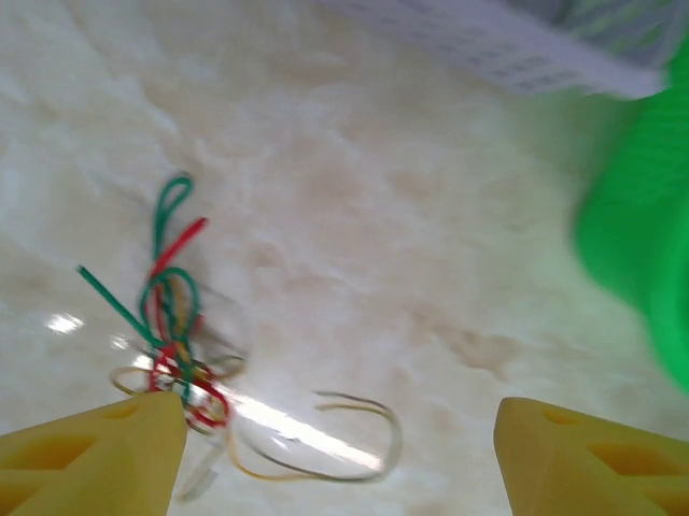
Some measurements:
### Please tell me the depth of pixel column 141, row 270 as seen from the camera.
0.216 m

### What depth would a depth sensor at the camera report for pixel column 682, row 133?
0.189 m

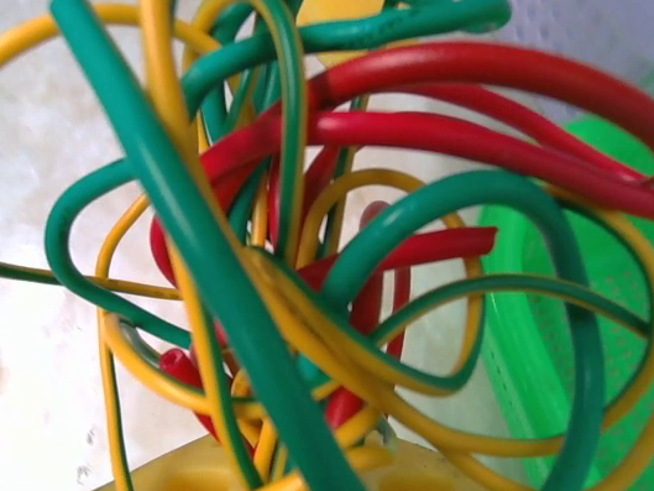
### Please tell me the depth of pixel column 37, row 426 as seen from the camera.
0.212 m

### What depth would a depth sensor at the camera report for pixel column 439, row 433?
0.070 m

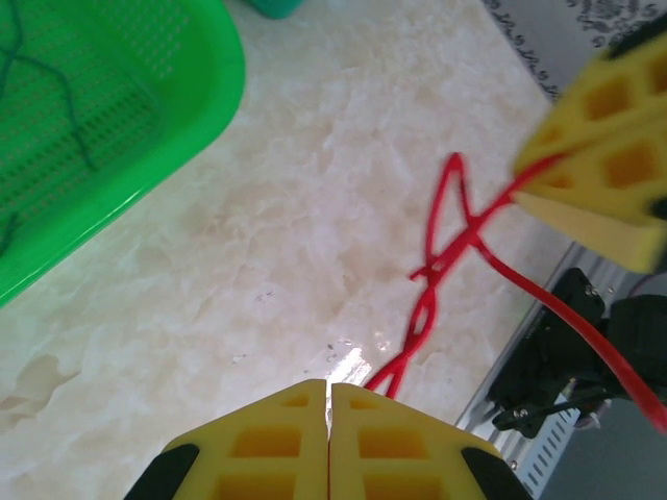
### Please tell me the depth of pixel column 456, row 343 as seen from the camera.
0.402 m

### What depth would a depth sensor at the camera report for pixel column 65, row 63?
0.290 m

